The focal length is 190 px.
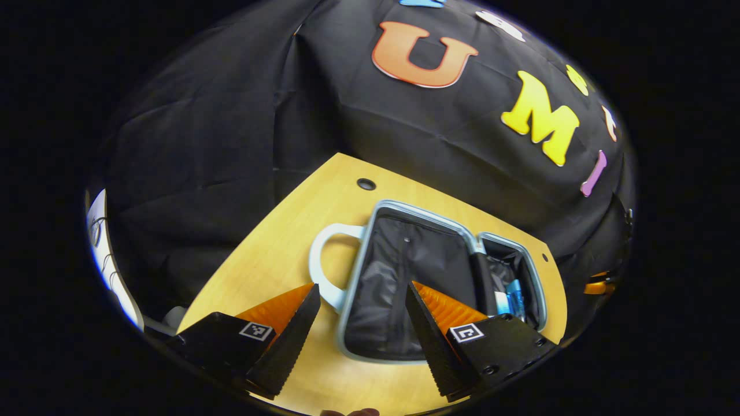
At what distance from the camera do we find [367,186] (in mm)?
475

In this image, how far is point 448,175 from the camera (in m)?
0.547

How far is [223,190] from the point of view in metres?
0.472

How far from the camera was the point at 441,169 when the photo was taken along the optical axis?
1.774ft

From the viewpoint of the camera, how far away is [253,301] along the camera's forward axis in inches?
6.89

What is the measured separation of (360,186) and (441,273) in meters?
0.305

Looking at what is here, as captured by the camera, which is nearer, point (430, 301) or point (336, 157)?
point (430, 301)

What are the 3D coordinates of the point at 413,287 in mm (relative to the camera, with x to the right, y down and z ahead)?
(35, 71, 133)

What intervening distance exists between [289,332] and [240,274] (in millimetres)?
188

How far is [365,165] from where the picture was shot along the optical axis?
56.3 centimetres

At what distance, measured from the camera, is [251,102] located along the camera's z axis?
355mm

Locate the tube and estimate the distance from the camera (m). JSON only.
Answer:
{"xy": [501, 302], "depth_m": 0.265}

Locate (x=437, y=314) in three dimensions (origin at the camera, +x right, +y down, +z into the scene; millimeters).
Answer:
(43, 74, 91)

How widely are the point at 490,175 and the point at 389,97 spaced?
1.383ft

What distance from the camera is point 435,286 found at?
23.9 cm

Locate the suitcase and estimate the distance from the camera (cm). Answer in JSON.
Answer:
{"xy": [404, 271], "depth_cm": 24.7}

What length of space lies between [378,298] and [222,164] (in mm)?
589

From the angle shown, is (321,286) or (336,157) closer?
(321,286)

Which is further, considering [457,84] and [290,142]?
[290,142]
